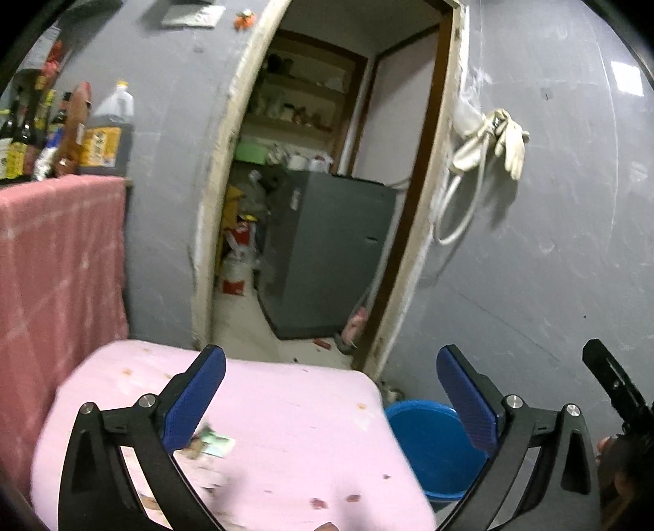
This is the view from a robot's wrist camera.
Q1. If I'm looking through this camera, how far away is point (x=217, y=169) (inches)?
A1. 21.9 inches

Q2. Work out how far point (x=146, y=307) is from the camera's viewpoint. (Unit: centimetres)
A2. 59.3 centimetres

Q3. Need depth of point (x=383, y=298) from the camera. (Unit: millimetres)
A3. 1024 millimetres

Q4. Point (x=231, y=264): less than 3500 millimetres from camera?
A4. yes

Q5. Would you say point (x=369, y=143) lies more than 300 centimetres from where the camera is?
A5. no

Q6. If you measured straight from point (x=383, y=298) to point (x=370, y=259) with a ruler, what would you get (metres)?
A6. 0.312 metres

